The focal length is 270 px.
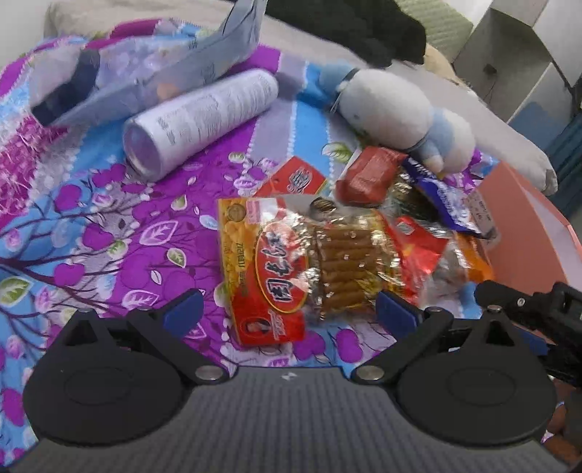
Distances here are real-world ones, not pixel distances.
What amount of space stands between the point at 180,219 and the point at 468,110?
2.659 feet

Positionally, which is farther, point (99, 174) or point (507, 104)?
point (507, 104)

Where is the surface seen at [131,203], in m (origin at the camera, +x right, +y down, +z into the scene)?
(-0.126, -0.020, 0.189)

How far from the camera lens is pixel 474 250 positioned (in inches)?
9.84

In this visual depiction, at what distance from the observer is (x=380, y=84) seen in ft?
0.997

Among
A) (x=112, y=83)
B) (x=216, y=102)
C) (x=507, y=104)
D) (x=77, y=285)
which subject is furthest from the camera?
(x=507, y=104)

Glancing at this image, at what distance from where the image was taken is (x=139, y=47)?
243 millimetres

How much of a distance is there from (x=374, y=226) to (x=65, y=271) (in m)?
0.230

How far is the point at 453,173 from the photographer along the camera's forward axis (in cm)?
36.6

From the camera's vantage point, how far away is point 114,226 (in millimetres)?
171

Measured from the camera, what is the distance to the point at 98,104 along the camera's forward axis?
6.57 inches

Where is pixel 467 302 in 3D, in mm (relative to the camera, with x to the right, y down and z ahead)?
(201, 83, 256)

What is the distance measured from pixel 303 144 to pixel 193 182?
0.474ft

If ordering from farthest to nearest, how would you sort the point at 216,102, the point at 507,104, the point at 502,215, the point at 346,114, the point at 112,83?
1. the point at 507,104
2. the point at 346,114
3. the point at 502,215
4. the point at 216,102
5. the point at 112,83

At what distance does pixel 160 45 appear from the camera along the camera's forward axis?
0.253 metres

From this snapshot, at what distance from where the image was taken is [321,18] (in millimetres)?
472

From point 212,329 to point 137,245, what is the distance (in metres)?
0.077

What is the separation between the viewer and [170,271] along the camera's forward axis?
163mm

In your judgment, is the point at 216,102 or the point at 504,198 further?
the point at 504,198

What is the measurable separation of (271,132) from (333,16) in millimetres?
425

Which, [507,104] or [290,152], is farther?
[507,104]

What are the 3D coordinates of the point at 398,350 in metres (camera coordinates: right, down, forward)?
(0.031, 0.035, 0.070)

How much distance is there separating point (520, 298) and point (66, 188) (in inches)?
12.52
